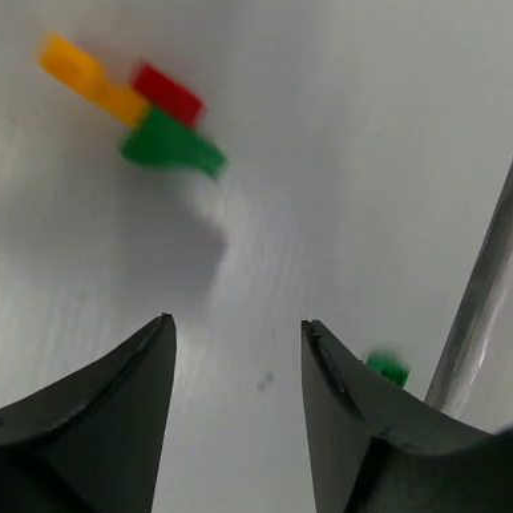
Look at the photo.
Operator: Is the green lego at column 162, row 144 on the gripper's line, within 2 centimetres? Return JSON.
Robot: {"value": false}
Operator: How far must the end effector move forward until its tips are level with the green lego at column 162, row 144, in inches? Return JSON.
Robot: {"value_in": 2.2}
